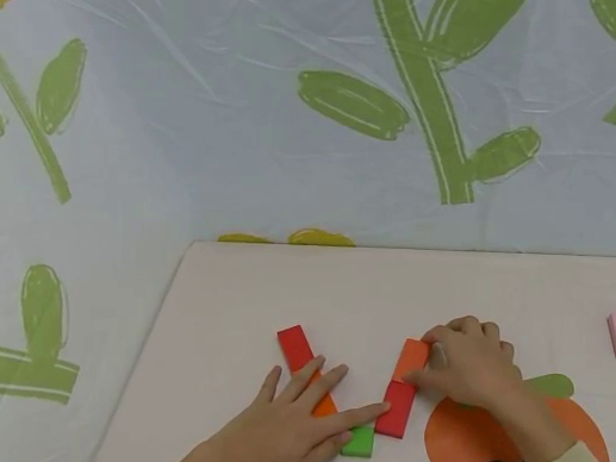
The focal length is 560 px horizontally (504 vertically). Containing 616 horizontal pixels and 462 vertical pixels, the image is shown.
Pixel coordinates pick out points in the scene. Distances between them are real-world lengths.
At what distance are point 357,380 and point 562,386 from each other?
0.224 metres

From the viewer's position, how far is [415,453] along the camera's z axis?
0.552 meters

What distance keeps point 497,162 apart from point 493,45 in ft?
0.487

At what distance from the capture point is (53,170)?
1.744ft

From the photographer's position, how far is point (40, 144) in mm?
515

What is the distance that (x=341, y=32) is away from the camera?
1.634 feet

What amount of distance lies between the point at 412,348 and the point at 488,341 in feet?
0.318

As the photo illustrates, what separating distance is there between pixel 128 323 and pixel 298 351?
192 millimetres

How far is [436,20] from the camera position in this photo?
1.575ft

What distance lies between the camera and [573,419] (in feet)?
1.767

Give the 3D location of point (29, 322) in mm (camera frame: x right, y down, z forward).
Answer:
(-231, 87, 510)

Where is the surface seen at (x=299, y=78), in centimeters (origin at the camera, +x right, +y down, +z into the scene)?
(-0.6, -16.0, 54.2)

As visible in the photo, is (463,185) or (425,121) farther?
(463,185)

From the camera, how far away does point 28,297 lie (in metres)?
0.506

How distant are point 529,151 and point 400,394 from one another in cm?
31.9

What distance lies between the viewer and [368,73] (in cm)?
52.9

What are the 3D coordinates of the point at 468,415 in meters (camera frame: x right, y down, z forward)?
(0.169, 0.217, 0.566)

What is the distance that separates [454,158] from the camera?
59.5 centimetres

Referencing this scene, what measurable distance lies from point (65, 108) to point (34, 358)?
9.68 inches
